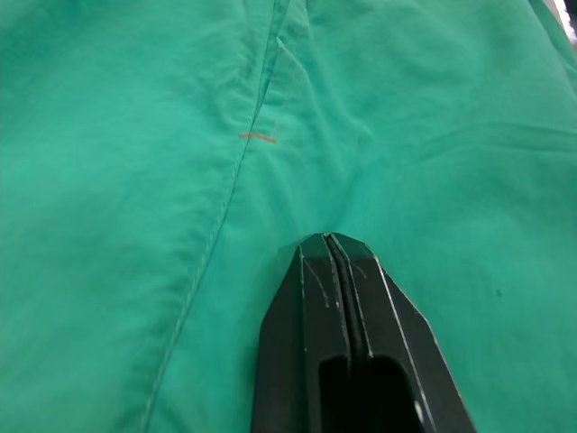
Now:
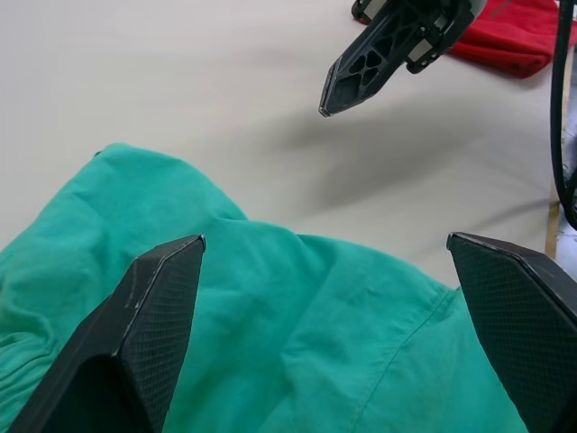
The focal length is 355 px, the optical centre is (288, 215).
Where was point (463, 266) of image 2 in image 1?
on the gripper
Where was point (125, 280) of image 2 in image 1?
on the gripper
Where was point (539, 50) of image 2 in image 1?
out of view
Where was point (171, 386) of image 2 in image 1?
on the gripper
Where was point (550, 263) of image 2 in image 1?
on the gripper
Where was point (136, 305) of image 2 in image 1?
on the gripper
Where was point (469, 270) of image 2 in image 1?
on the gripper
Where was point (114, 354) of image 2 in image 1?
on the gripper
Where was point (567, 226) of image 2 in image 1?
out of view
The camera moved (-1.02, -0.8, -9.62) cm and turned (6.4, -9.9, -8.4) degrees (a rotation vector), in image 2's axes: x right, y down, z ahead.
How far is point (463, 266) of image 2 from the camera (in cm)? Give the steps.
Same point in image 1: it moves with the camera, so can't triangulate
Estimated depth ≈ 9.4 cm
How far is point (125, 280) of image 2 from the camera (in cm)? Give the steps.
Same point in image 1: it moves with the camera, so can't triangulate
Estimated depth ≈ 6.9 cm
